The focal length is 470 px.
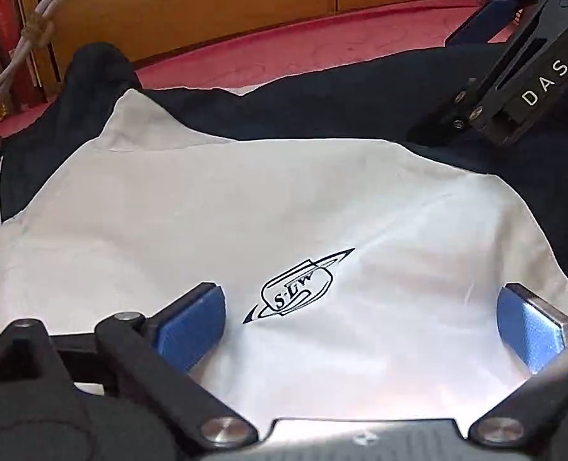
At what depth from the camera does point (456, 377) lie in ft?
0.417

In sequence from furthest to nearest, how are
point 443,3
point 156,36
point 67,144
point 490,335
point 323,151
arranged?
point 443,3 > point 156,36 > point 67,144 > point 323,151 > point 490,335

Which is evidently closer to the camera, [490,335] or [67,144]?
[490,335]

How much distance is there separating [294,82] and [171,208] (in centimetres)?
9.6

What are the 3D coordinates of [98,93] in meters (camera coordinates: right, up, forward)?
(-0.103, 0.070, 0.232)

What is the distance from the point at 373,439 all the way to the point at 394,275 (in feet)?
0.306

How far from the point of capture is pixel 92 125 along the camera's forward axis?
220 mm

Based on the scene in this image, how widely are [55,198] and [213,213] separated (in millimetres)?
80

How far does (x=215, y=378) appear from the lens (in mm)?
134

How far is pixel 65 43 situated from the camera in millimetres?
289

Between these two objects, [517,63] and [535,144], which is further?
[535,144]

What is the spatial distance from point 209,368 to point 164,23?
0.272m

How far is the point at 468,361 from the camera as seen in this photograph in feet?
0.422

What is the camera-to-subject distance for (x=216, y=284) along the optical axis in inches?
5.67

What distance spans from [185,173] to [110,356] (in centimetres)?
11.7

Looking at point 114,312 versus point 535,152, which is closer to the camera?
point 114,312

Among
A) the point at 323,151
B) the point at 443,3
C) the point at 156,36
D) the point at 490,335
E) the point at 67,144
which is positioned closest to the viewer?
the point at 490,335

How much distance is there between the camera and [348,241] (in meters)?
0.160

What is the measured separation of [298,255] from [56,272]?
9.4 centimetres

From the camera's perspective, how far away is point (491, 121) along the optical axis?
0.519 feet

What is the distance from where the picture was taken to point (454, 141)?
0.192 meters

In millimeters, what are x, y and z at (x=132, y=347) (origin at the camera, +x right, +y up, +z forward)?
(-31, -24, 90)

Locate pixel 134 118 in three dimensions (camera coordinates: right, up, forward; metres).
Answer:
(-0.076, 0.053, 0.220)
